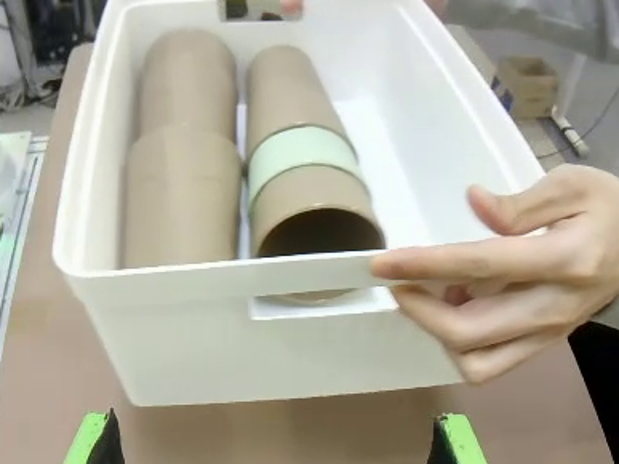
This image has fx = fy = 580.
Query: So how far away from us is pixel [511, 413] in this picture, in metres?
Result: Maybe 0.525 metres.
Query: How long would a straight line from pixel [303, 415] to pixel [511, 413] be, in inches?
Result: roughly 8.1 inches
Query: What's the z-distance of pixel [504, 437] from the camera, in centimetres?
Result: Roughly 50.7 centimetres.
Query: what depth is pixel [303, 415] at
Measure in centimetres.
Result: 51.2 centimetres from the camera.
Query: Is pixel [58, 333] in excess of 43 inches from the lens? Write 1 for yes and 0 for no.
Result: 0
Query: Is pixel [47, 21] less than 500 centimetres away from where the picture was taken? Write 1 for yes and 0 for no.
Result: 1
